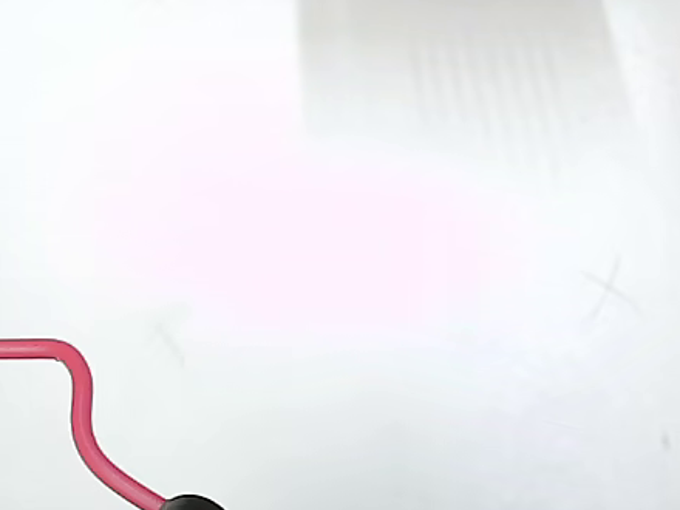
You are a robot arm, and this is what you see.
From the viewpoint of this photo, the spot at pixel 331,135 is 27.0 centimeters away.
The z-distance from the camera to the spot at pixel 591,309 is 24.6 centimeters.
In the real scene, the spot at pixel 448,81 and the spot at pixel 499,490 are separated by 10.8 centimeters, point to point.
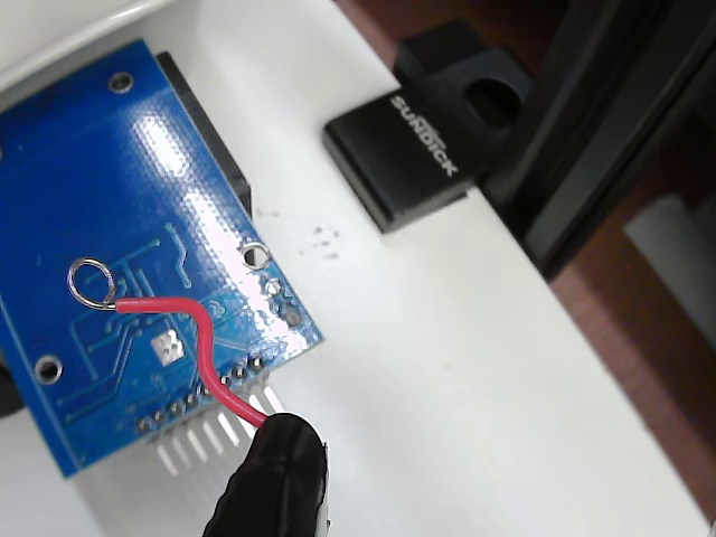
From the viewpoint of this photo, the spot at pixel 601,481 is 26.3 centimeters away.
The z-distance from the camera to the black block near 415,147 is 29.4 centimeters.
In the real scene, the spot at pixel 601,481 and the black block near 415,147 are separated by 14.5 centimeters, point to point.
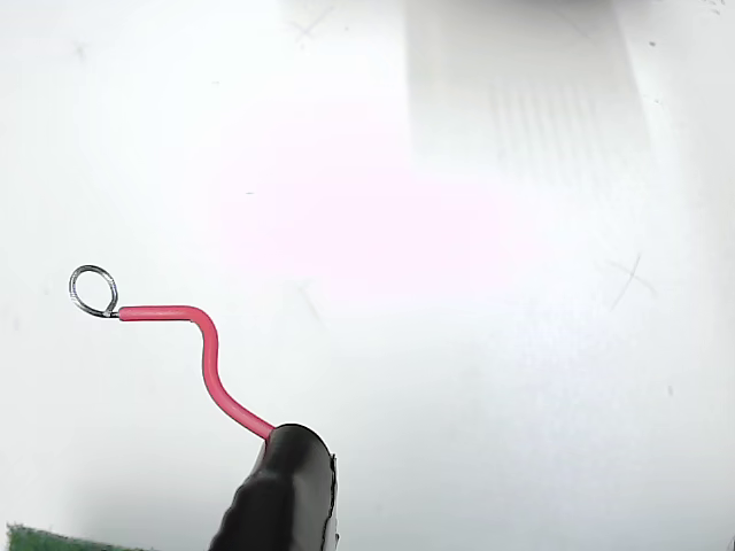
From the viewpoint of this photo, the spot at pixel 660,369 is 23.3 centimeters away.
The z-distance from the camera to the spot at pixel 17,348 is 24.6 centimeters.
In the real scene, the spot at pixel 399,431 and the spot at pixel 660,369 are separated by 8.4 centimeters, point to point.
